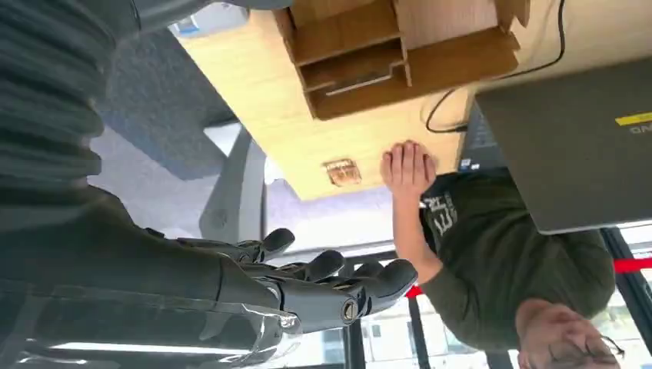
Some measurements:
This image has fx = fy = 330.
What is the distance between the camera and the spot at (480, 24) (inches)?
12.4
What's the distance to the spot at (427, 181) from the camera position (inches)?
26.2
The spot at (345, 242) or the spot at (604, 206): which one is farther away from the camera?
spot at (345, 242)
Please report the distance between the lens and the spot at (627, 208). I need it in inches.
13.3
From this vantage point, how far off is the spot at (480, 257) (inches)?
36.0
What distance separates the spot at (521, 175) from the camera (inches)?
15.4
